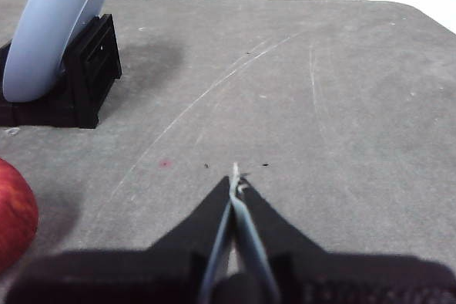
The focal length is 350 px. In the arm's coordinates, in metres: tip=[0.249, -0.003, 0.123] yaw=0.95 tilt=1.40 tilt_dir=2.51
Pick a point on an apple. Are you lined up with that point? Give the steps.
Apple: at (1, 215)
Where the gripper would land if lowered vertically: below the image
Offset right in the image ≈ -0.125 m
Offset up in the image ≈ 0.036 m
Image right, in the arm's axes = (cos(yaw), sin(yaw)) = (cos(0.95), sin(0.95)) = (0.582, 0.813)
Image up, in the arm's axes = (-sin(yaw), cos(yaw)) = (-0.813, 0.582)
Move = offset right × image right + offset up × image up = -0.125 × (0.582, 0.813) + 0.036 × (-0.813, 0.582) = (-0.102, -0.081) m
New position = tip + move = (0.249, -0.003) + (-0.102, -0.081) = (0.147, -0.084) m
Length of the move = √((-0.102)² + (-0.081)²) = 0.130 m
Lined up (within 0.02 m)? 0.130 ≥ 0.02, so no
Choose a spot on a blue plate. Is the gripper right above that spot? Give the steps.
Blue plate: at (55, 27)
Where the gripper would land if lowered vertically: below the image
Offset right in the image ≈ -0.139 m
Offset up in the image ≈ 0.166 m
Image right, in the arm's axes = (cos(yaw), sin(yaw)) = (cos(0.95), sin(0.95)) = (0.582, 0.813)
Image up, in the arm's axes = (-sin(yaw), cos(yaw)) = (-0.813, 0.582)
Move = offset right × image right + offset up × image up = -0.139 × (0.582, 0.813) + 0.166 × (-0.813, 0.582) = (-0.216, -0.016) m
New position = tip + move = (0.249, -0.003) + (-0.216, -0.016) = (0.033, -0.019) m
Length of the move = √((-0.216)² + (-0.016)²) = 0.217 m
Lined up (within 0.02 m)? 0.217 ≥ 0.02, so no
